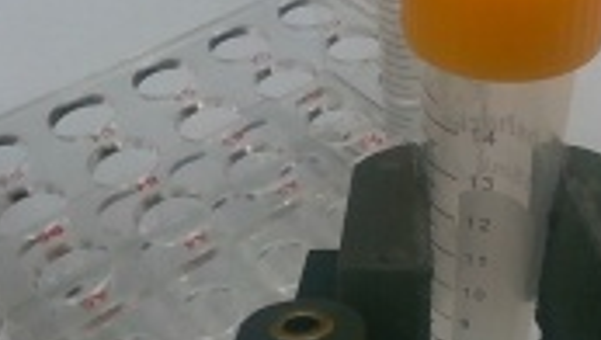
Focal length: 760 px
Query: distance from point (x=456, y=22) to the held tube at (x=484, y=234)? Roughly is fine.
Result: About 0.03 meters.
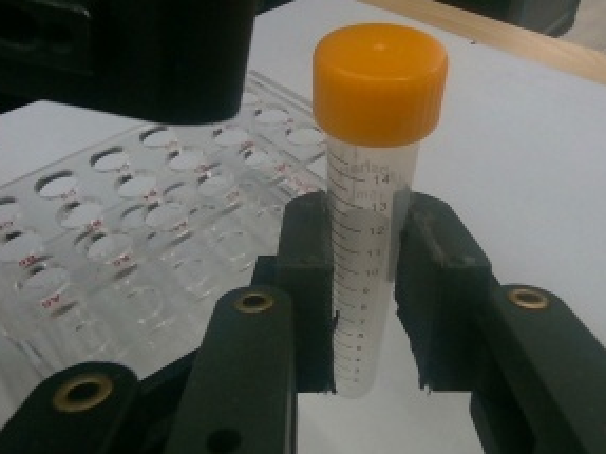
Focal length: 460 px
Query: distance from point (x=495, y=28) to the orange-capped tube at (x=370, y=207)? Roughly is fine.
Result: About 0.50 meters.
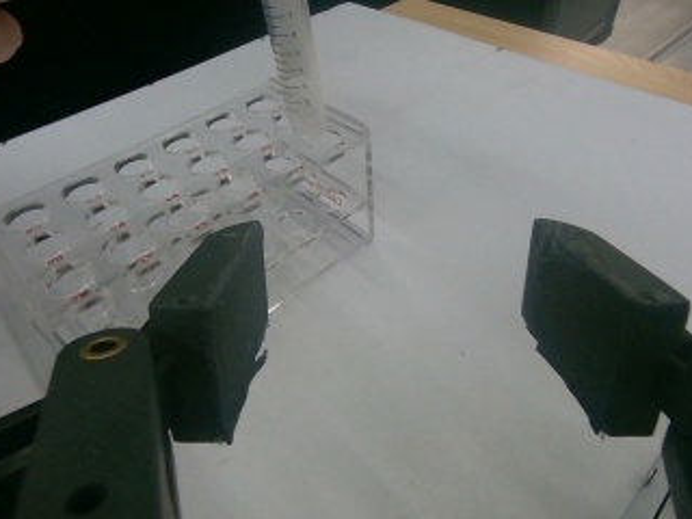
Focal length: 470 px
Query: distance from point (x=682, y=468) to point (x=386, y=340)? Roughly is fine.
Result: About 0.16 meters.
